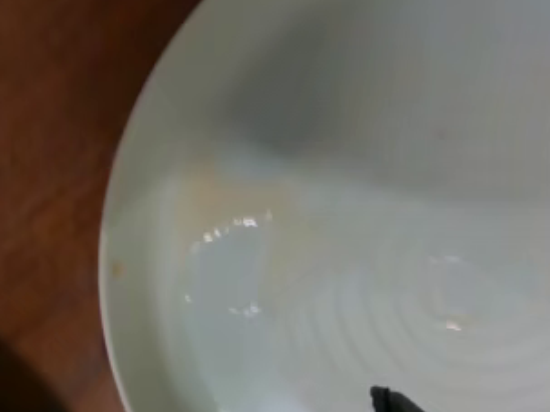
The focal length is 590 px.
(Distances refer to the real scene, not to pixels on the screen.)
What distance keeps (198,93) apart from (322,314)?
2.57 inches

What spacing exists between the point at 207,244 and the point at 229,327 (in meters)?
0.023

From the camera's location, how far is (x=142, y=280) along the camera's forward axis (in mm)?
155

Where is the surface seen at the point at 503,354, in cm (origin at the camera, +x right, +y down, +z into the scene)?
(5.7, 3.8, 15.3)

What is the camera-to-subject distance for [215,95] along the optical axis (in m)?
0.150

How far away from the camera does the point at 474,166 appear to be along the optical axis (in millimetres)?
149

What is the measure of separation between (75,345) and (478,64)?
127 mm

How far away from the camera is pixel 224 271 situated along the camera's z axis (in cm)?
15.4

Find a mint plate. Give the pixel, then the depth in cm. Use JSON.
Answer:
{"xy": [505, 180], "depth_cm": 14.9}

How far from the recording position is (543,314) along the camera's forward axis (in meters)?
0.152

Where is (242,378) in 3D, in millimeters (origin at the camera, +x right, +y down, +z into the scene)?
(-9, 47, 157)

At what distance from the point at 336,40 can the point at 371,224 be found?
0.046 meters

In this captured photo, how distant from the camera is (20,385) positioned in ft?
0.530

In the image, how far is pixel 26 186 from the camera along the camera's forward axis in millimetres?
155

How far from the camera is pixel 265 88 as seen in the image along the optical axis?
0.149 m
